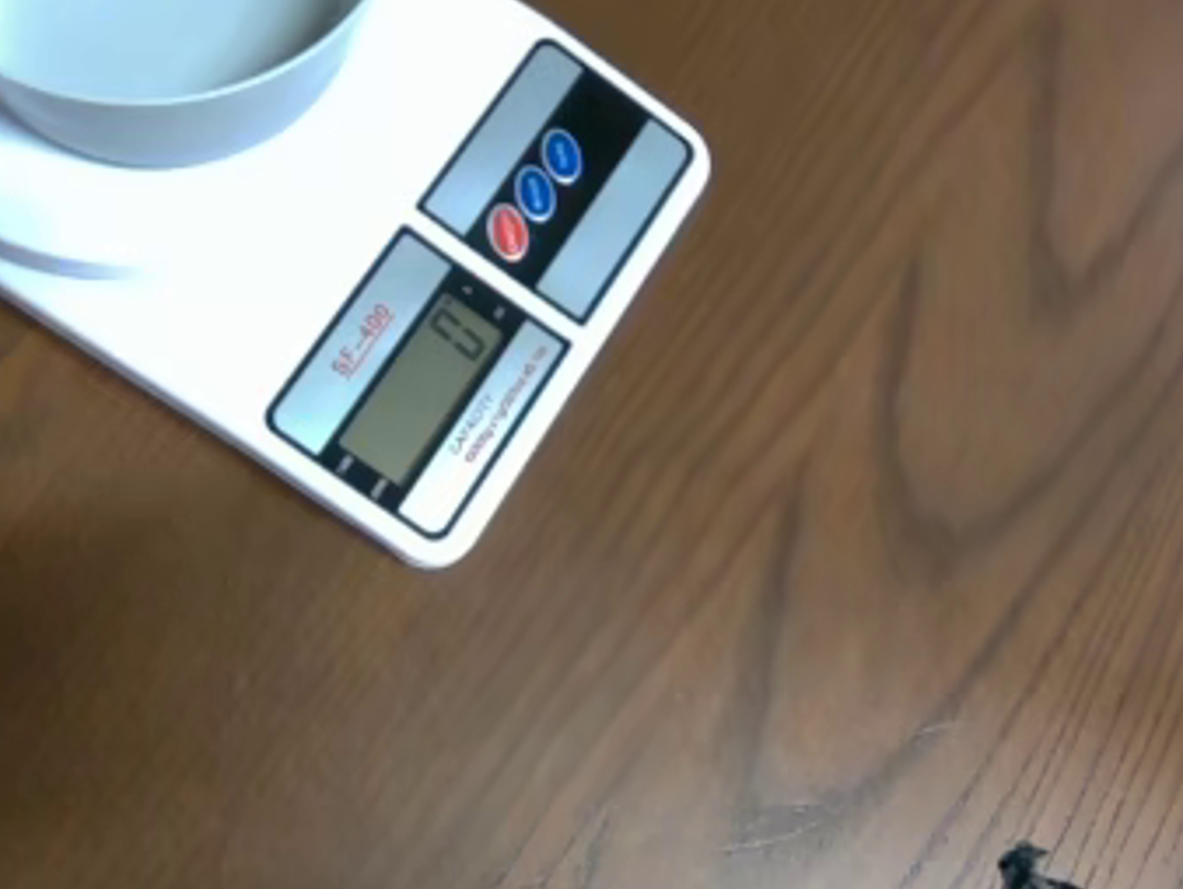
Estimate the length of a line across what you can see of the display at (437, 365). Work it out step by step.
Physical size ≈ 5.1 cm
Opposite edges: (371, 463), (475, 309)
Size in pixels = sqrt((475 - 371)^2 + (463 - 309)^2) = 186 px
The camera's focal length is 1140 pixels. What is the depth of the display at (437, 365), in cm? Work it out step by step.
Depth = focal length * physical size / size in pixels = 1140 * 5.1 / 186 = 31.3 cm
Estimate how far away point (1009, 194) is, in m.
0.36
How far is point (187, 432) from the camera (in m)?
0.31
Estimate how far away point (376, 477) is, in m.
0.29
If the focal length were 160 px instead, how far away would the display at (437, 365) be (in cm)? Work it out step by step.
Depth = focal length * physical size / size in pixels = 160 * 5.1 / 186 = 4.4 cm
